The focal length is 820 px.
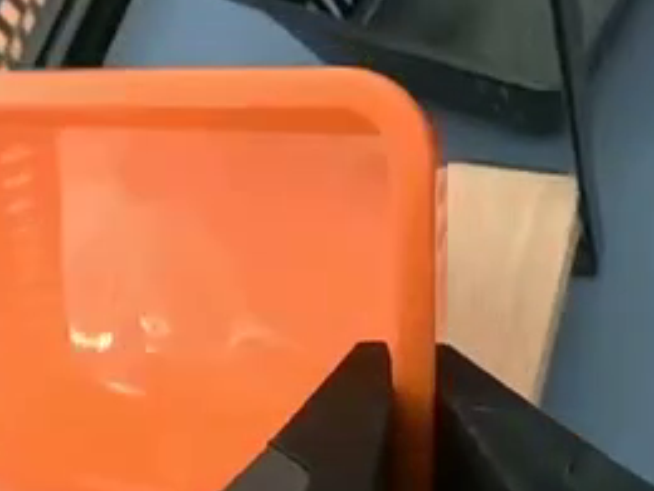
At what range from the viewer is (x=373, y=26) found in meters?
0.272

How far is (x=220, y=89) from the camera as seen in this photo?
0.286ft

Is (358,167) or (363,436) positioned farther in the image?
(358,167)

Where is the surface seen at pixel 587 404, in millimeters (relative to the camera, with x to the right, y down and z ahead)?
(65, 40, 204)

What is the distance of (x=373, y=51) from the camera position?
247 mm

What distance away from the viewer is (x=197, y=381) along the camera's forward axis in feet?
0.537

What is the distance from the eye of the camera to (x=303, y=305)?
0.501 feet

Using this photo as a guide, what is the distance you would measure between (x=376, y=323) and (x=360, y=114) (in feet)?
0.230

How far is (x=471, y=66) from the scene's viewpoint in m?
0.230

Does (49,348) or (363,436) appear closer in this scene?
(363,436)

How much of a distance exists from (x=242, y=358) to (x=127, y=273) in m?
0.030

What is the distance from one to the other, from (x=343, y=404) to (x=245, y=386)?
0.077 metres

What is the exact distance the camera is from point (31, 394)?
0.176 m

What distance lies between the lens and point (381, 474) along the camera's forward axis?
0.075 metres

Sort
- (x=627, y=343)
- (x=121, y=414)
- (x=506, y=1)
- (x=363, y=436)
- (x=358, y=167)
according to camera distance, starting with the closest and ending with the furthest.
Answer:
(x=363, y=436) < (x=358, y=167) < (x=121, y=414) < (x=627, y=343) < (x=506, y=1)

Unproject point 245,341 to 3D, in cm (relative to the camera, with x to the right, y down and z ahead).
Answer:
(-1.6, 1.9, 15.9)

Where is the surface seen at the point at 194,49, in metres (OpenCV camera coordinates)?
(-0.049, -0.072, 0.301)

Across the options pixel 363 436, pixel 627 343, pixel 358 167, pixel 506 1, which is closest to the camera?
pixel 363 436

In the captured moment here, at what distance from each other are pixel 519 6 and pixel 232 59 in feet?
0.335

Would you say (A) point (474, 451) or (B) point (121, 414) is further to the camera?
(B) point (121, 414)

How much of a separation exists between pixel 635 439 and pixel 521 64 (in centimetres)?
11.4

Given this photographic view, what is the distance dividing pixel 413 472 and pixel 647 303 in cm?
13.8

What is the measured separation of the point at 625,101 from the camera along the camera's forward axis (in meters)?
0.232
